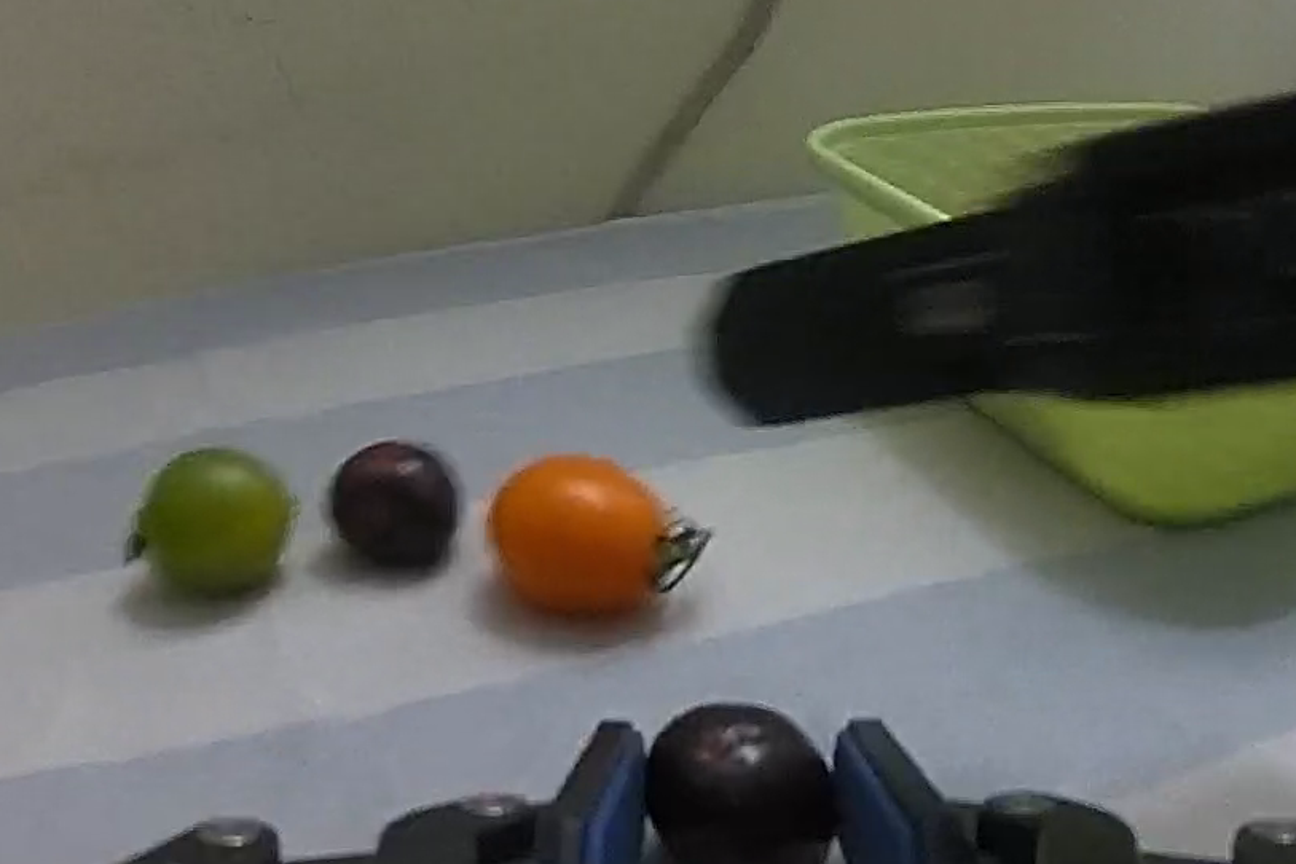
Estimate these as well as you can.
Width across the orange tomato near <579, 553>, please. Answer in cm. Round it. approx. 3 centimeters
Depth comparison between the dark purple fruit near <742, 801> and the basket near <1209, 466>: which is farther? the basket
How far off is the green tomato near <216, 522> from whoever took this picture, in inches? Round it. approx. 8 inches
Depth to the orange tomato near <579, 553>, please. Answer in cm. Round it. approx. 21 centimeters
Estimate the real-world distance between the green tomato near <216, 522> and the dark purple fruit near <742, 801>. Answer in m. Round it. approx. 0.12 meters
